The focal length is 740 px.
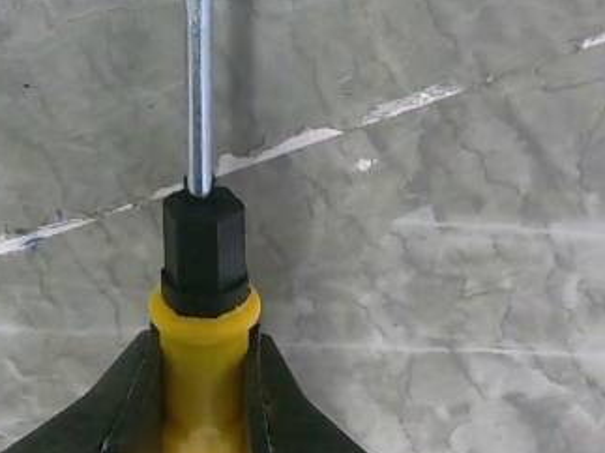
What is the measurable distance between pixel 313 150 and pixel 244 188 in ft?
0.047

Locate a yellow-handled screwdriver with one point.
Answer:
(208,433)

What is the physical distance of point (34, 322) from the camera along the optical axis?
144 millimetres

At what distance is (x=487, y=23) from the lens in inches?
5.09

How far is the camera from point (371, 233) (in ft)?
0.472

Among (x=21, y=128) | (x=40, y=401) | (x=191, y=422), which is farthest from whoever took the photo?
(x=40, y=401)

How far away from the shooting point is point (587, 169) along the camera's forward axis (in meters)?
0.144

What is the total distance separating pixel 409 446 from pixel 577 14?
0.318 ft

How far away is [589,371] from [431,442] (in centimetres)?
3.7

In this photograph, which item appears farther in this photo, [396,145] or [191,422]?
[396,145]

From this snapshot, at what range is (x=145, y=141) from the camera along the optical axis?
131 millimetres

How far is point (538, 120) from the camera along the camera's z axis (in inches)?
5.45

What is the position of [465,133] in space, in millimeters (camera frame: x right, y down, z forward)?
(29, -17, 138)

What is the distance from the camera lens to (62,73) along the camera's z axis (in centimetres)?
12.4

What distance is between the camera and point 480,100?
0.135 meters

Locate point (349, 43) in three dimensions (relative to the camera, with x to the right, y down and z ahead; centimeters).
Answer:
(0.8, -3.1, 12.8)

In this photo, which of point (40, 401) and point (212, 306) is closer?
point (212, 306)

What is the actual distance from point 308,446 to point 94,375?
7.8 cm
